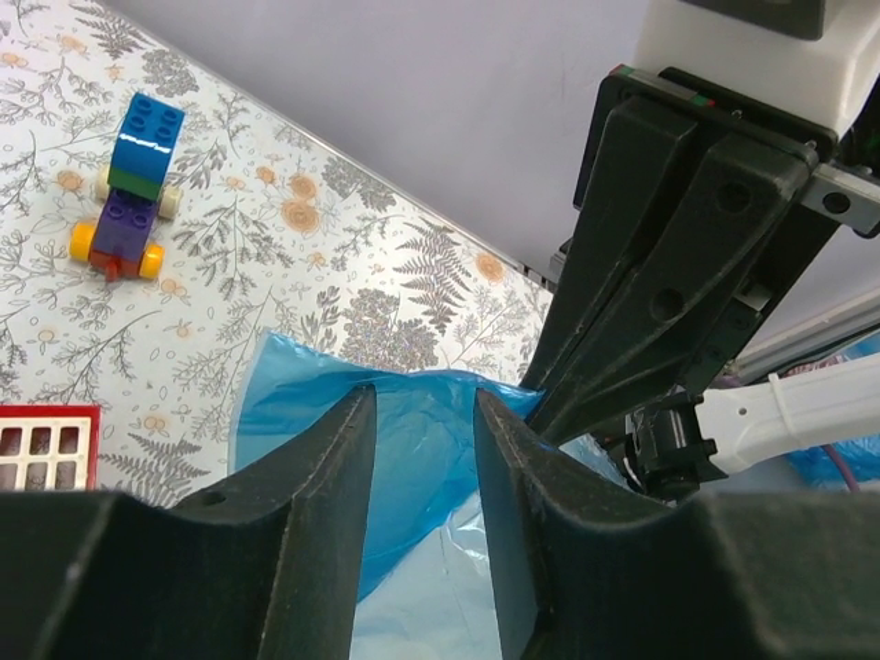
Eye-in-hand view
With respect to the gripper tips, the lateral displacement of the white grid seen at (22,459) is 23.4 cm left.
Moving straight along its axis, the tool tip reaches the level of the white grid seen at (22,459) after 5.8 cm.
